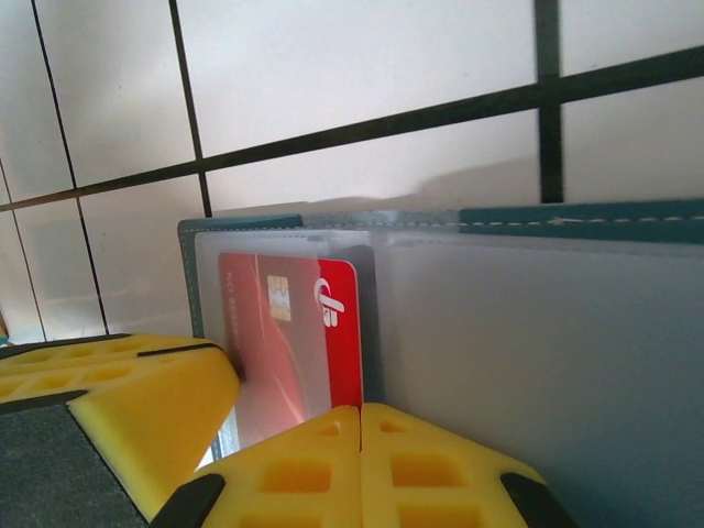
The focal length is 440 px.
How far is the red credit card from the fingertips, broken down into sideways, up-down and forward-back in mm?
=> left 16 mm, then up 18 mm, then forward 20 mm
